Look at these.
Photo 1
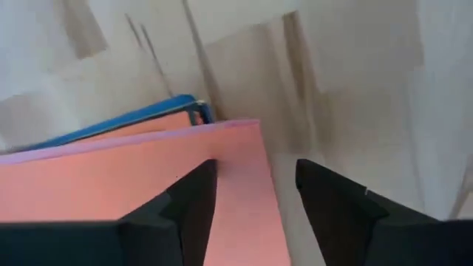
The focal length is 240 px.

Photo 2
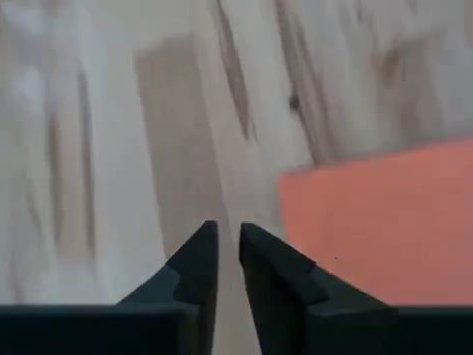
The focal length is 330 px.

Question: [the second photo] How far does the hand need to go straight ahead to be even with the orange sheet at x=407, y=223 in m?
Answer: 0.040

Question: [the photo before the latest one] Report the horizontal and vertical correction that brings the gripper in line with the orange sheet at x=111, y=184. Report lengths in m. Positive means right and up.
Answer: -0.075, -0.012

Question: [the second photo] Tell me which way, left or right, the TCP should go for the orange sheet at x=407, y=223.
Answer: right

